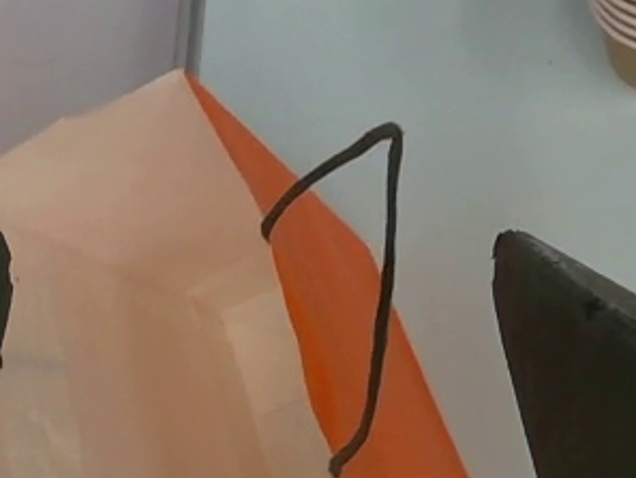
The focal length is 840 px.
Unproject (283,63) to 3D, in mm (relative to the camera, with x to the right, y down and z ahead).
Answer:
(-26, -130, 611)

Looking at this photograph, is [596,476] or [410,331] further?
[410,331]

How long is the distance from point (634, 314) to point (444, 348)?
1.383ft

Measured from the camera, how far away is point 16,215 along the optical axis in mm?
354

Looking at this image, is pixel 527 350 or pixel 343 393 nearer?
pixel 527 350

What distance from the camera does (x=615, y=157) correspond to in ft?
1.71

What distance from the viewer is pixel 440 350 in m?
0.52

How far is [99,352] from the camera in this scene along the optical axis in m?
0.38

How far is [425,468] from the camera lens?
0.39m

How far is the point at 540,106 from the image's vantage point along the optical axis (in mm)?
543

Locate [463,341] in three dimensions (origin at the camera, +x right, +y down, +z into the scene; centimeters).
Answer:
(8.6, 6.0, 51.9)

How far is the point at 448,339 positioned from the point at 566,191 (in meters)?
0.12

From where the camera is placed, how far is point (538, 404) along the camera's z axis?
0.13m

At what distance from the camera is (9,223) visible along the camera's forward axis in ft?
1.16

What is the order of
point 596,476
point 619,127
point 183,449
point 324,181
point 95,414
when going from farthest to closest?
point 324,181, point 619,127, point 183,449, point 95,414, point 596,476

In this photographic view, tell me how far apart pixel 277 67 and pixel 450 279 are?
20.5 centimetres

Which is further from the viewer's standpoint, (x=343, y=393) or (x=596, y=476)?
(x=343, y=393)

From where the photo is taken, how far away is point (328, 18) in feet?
2.00

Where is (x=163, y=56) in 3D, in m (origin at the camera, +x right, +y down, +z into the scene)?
(-0.127, -0.149, 0.670)

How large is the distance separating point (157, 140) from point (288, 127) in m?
0.26

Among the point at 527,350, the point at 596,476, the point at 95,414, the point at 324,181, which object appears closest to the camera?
the point at 596,476

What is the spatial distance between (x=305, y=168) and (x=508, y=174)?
13.7 centimetres
